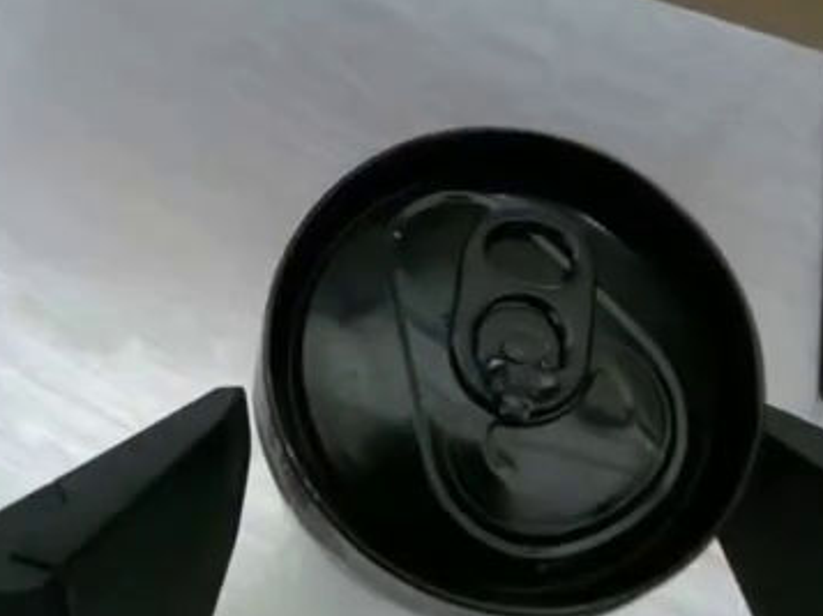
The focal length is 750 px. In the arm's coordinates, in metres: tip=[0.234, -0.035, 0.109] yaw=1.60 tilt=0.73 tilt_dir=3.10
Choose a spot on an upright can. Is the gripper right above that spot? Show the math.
Upright can: at (510, 374)
Spot straight below the gripper: (483, 424)
Error right in the image ≈ 0.001 m
Error up in the image ≈ 0.003 m
Image right, in the arm's axes = (cos(yaw), sin(yaw)) = (cos(1.60), sin(1.60)) = (-0.029, 1.000)
Image up, in the arm's axes = (-sin(yaw), cos(yaw)) = (-1.000, -0.029)
Move = error right * image right + error up * image up = 0.001 * (-0.029, 1.000) + 0.003 * (-1.000, -0.029) = (-0.003, 0.001) m
New position = tip + move = (0.234, -0.035) + (-0.003, 0.001) = (0.231, -0.034) m
Length of the move = sqrt((-0.003)^2 + 0.001^2) = 0.003 m
Lined up (within 0.02 m)? 0.003 < 0.02, so yes
